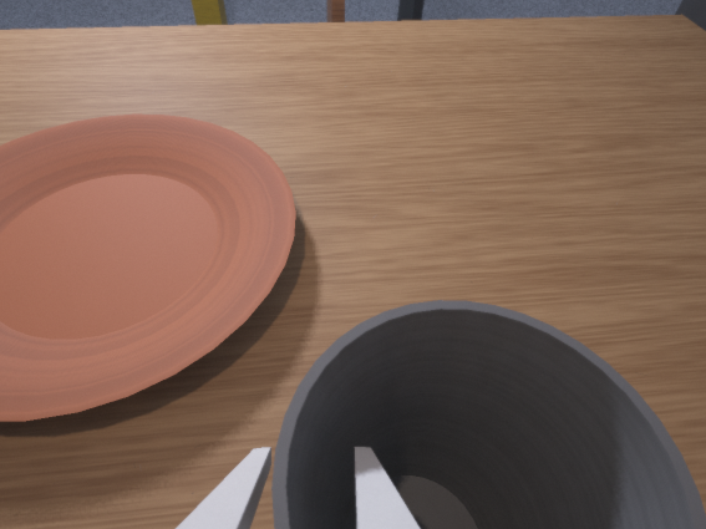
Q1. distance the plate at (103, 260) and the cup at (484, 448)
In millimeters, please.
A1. 239

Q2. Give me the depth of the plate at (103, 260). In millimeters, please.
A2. 275

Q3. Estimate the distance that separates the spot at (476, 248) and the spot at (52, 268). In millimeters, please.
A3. 263

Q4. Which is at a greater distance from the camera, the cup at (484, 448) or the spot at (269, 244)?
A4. spot at (269, 244)

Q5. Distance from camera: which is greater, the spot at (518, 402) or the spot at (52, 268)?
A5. spot at (52, 268)

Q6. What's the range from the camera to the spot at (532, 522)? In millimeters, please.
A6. 153

